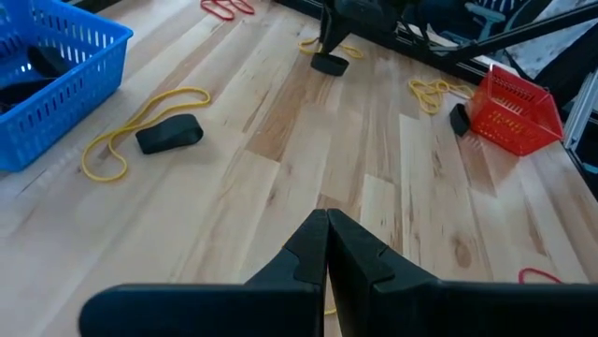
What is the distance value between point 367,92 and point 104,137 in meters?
0.332

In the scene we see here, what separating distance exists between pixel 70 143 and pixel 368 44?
1.578ft

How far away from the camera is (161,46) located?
36.2cm

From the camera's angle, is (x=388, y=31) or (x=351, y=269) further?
(x=388, y=31)

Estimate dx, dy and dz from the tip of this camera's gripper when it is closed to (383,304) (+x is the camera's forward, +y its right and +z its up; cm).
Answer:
(-5.7, 0.4, -0.4)

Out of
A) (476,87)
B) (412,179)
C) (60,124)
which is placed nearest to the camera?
(60,124)

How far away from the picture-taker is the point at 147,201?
23.2 cm

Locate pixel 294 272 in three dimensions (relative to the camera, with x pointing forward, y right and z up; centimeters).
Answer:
(6.1, -0.1, -2.1)

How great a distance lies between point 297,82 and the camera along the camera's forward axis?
15.74 inches

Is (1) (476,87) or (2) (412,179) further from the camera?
(1) (476,87)

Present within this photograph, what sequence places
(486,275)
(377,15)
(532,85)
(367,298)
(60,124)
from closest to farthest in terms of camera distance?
(367,298) → (60,124) → (486,275) → (377,15) → (532,85)

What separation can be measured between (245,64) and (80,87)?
199 millimetres

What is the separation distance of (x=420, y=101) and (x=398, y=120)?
8.3cm

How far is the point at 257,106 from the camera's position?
345mm

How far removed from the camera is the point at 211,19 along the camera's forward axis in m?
0.440

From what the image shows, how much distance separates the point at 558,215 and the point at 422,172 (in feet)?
0.639

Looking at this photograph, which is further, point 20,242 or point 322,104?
point 322,104

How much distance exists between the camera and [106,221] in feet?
0.701

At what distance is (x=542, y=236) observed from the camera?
1.138ft

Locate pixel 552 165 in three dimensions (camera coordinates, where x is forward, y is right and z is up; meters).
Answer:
(0.464, 0.391, 0.009)

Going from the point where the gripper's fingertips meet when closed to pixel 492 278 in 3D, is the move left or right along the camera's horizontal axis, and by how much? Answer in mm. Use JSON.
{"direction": "right", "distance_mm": 173}

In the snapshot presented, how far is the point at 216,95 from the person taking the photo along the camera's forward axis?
33.5cm

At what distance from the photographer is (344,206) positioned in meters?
0.288

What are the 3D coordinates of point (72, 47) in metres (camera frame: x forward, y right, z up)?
(0.282, -0.215, 0.116)

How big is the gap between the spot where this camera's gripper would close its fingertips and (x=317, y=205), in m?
0.170

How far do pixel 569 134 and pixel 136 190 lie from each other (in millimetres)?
663

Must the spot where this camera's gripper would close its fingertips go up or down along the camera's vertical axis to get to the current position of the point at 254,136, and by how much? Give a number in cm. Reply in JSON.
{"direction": "up", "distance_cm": 5.5}
